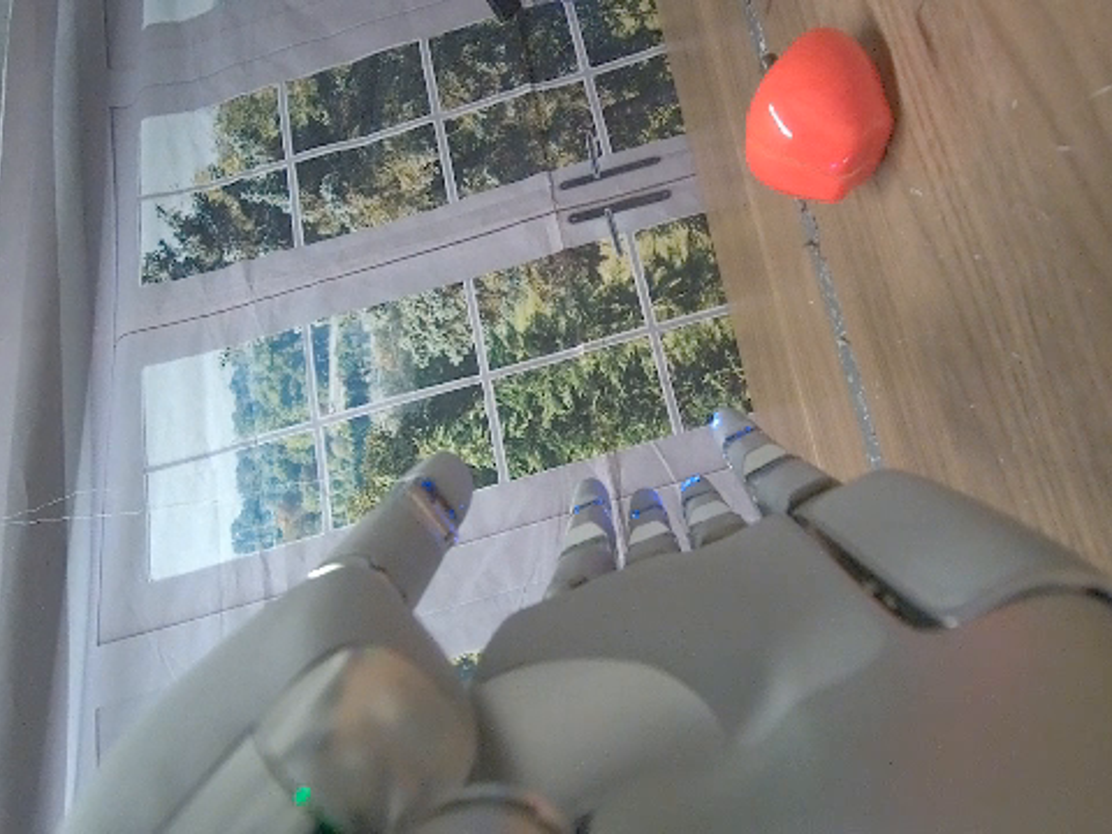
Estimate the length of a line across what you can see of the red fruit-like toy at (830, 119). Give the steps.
True size ≈ 5.7 cm
Edges: (757, 90), (888, 143)
Apparent size = √((888 − 757)² + (143 − 90)²) = 141 px
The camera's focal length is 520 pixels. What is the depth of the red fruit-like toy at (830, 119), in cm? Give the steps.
Distance = focal length × true size ÷ apparent size = 520 × 5.7 ÷ 141 = 21.0 cm
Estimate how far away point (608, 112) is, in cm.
64.1
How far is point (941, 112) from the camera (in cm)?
18.6
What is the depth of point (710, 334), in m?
0.59
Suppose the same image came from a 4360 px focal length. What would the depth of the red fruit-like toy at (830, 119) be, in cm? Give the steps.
Distance = focal length × true size ÷ apparent size = 4360 × 5.7 ÷ 141 = 176.3 cm
